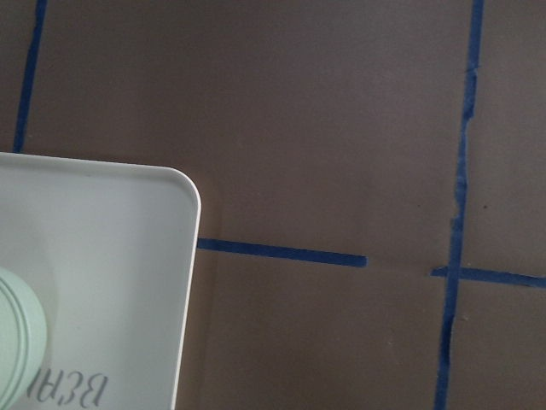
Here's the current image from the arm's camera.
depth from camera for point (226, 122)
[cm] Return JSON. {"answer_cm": 35.4}
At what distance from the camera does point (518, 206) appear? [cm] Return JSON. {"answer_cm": 33.4}
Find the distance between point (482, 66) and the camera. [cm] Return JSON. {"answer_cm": 34.6}
